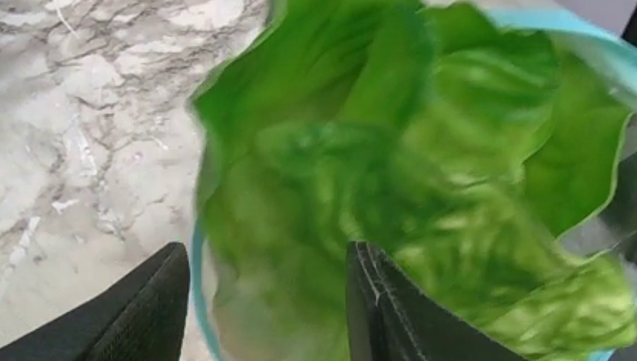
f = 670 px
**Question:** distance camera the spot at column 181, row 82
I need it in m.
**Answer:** ~0.519m.

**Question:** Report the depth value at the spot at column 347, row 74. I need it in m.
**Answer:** ~0.191m.

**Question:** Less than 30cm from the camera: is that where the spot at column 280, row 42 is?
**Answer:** Yep.

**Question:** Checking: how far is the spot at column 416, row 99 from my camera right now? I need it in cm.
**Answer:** ~18.2cm.

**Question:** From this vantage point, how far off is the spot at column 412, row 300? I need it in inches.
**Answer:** ~4.1in.

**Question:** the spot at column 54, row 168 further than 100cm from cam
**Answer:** Nope.

